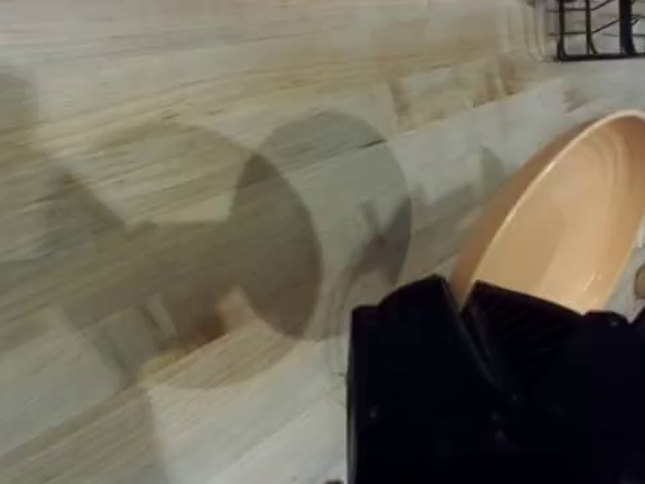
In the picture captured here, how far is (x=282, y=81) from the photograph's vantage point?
355 millimetres

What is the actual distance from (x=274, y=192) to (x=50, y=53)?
6.17 inches

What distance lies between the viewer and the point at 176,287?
1.035 ft

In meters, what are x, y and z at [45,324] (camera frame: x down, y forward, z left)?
(0.045, 0.270, 0.150)

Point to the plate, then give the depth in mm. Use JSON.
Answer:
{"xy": [565, 214], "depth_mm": 223}

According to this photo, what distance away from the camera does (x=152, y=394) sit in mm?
310

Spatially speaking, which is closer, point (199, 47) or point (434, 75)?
point (199, 47)

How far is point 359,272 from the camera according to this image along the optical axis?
417 mm

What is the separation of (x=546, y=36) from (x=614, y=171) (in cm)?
44.4

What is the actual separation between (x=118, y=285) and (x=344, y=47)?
24.5cm

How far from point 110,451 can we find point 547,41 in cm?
61.9

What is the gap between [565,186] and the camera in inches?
8.51

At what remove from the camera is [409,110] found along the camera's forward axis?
44.1 centimetres

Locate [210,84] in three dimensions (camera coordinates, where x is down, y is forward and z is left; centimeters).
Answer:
(-10.2, 32.1, 7.2)

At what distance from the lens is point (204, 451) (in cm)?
33.6

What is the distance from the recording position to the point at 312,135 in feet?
1.231

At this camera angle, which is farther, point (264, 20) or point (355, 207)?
point (355, 207)

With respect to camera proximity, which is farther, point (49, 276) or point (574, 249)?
point (49, 276)
